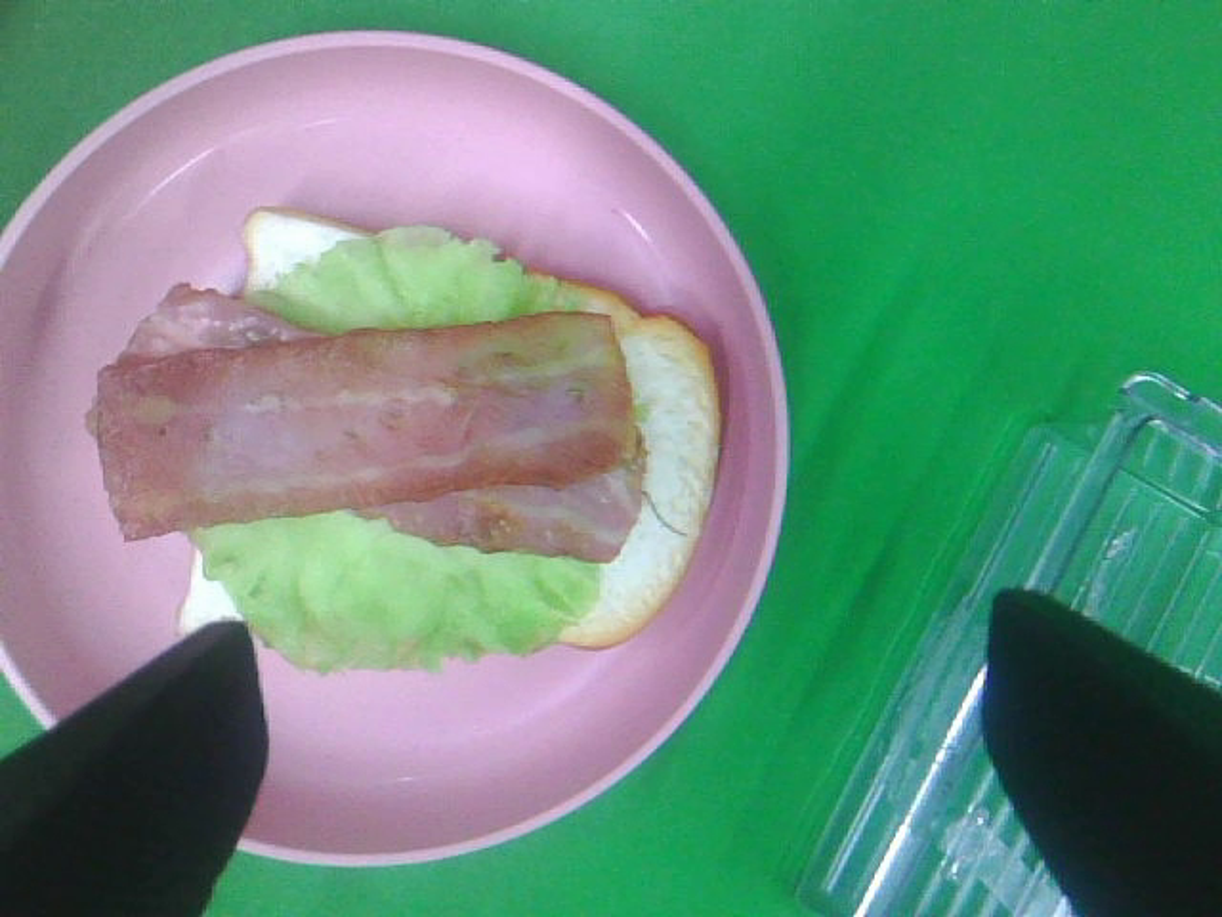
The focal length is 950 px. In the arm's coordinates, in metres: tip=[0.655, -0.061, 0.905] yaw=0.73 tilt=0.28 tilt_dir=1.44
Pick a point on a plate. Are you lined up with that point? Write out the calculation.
Plate: pixel (371, 128)
Spot straight below the gripper: (494, 455)
Offset right in the picture ≈ -0.028 m
Offset up in the picture ≈ 0.081 m
Picture right, in the arm's axes = (cos(yaw), sin(yaw)) = (cos(0.73), sin(0.73)) = (0.745, 0.667)
Picture up, in the arm's axes = (-sin(yaw), cos(yaw)) = (-0.667, 0.745)
Move = offset right × picture right + offset up × picture up = -0.028 × (0.745, 0.667) + 0.081 × (-0.667, 0.745) = (-0.075, 0.042) m
Goal = tip + move = (0.655, -0.061) + (-0.075, 0.042) = (0.580, -0.019) m
Length of the move = √((-0.075)² + 0.042²) = 0.086 m
Lined up (within 0.02 m)? 0.086 ≥ 0.02, so no
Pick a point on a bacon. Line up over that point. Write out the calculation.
Bacon: pixel (358, 419)
Spot straight below the gripper: (494, 455)
Offset right in the picture ≈ -0.033 m
Offset up in the picture ≈ 0.009 m
Picture right, in the arm's axes = (cos(yaw), sin(yaw)) = (cos(0.73), sin(0.73)) = (0.745, 0.667)
Picture up, in the arm's axes = (-sin(yaw), cos(yaw)) = (-0.667, 0.745)
Move = offset right × picture right + offset up × picture up = -0.033 × (0.745, 0.667) + 0.009 × (-0.667, 0.745) = (-0.031, -0.015) m
Goal = tip + move = (0.655, -0.061) + (-0.031, -0.015) = (0.624, -0.076) m
Length of the move = √((-0.031)² + (-0.015)²) = 0.034 m
Lined up already (within 0.02 m)? 0.034 ≥ 0.02, so no
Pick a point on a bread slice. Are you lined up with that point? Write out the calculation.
Bread slice: pixel (663, 354)
Spot straight below the gripper: (494, 455)
Offset right in the picture ≈ 0.047 m
Offset up in the picture ≈ 0.024 m
Picture right, in the arm's axes = (cos(yaw), sin(yaw)) = (cos(0.73), sin(0.73)) = (0.745, 0.667)
Picture up, in the arm's axes = (-sin(yaw), cos(yaw)) = (-0.667, 0.745)
Move = offset right × picture right + offset up × picture up = 0.047 × (0.745, 0.667) + 0.024 × (-0.667, 0.745) = (0.019, 0.049) m
Goal = tip + move = (0.655, -0.061) + (0.019, 0.049) = (0.674, -0.012) m
Length of the move = √(0.019² + 0.049²) = 0.053 m
Lined up (within 0.02 m)? 0.053 ≥ 0.02, so no
